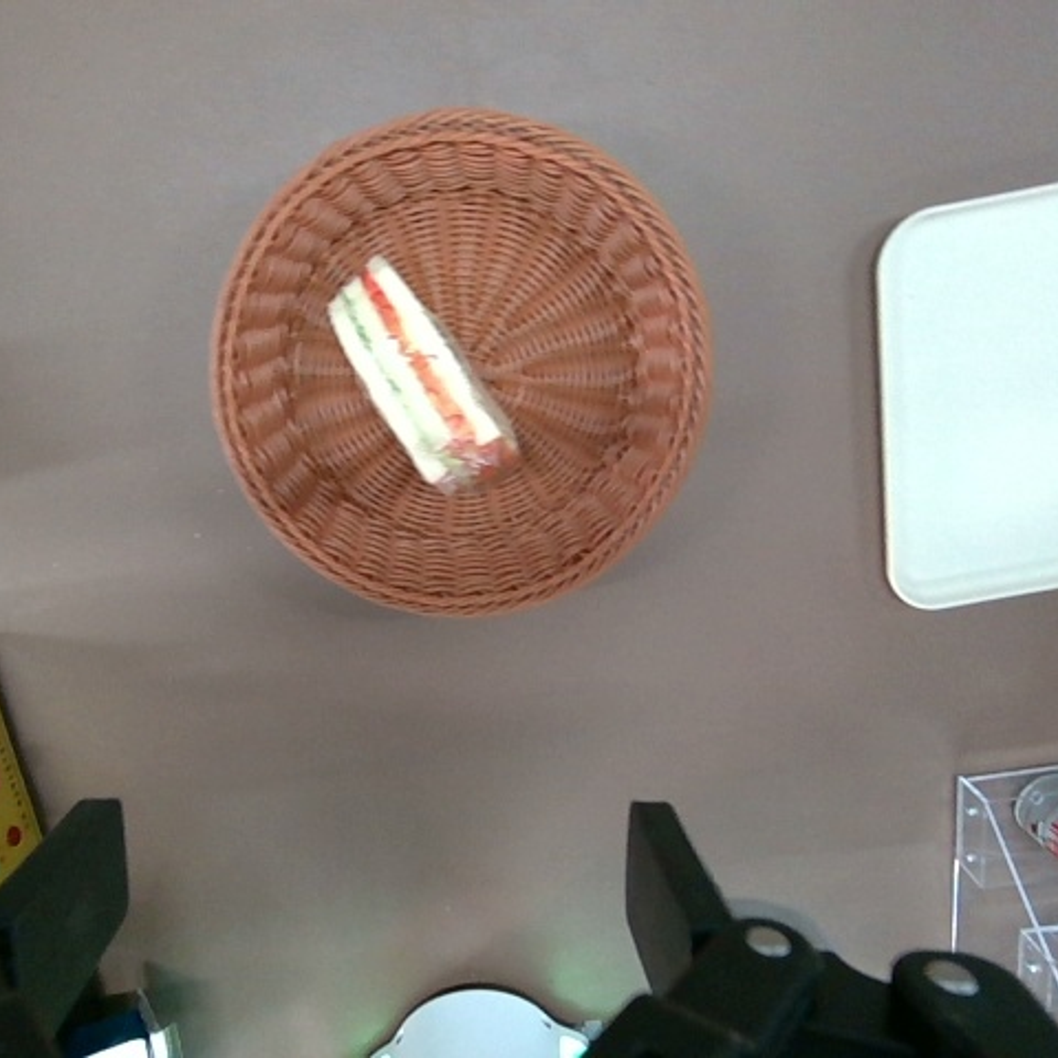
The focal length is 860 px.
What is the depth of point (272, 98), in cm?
50.7
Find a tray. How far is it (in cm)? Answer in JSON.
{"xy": [1015, 397], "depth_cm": 55.5}
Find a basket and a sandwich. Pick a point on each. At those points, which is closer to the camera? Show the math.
Basket: at (618, 472), depth ≈ 54.7 cm
Sandwich: at (415, 375), depth ≈ 46.3 cm
Depths: 46.3 < 54.7
Closer to the camera: sandwich
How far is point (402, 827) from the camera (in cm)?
65.9
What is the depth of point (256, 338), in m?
0.513
